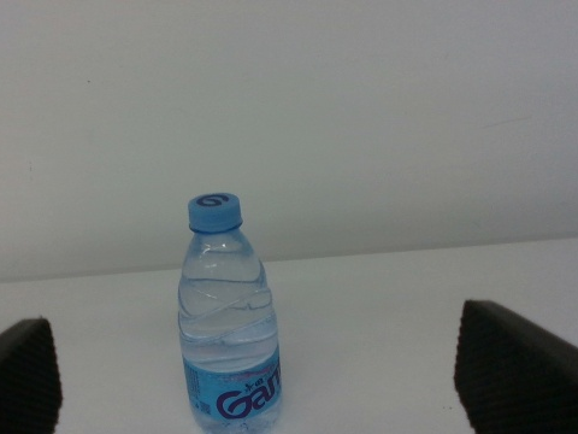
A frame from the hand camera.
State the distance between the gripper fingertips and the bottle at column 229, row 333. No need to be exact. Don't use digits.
two hundred seven millimetres
